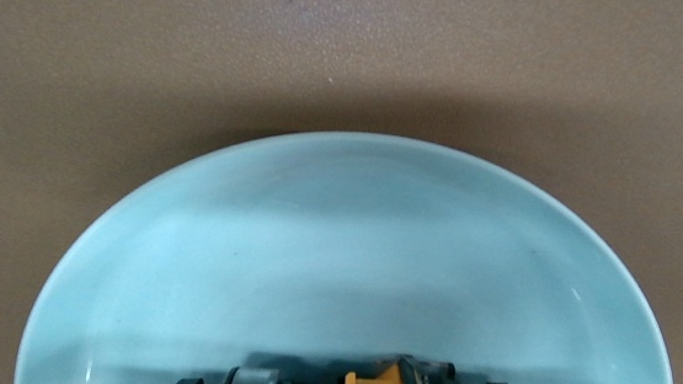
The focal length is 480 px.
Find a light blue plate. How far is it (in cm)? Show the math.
Pixel: (313, 246)
Edge pixels: (35, 303), (648, 309)
Size in the image = sqrt((648 - 35)**2 + (309 - 303)**2) = 613 px
Physical size ~ 15.6 cm
Depth = focal length * physical size / size in the image = 480 * 15.6 / 613 = 12.2 cm
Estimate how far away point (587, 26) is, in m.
0.120
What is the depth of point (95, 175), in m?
0.131
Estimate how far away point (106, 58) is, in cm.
12.3
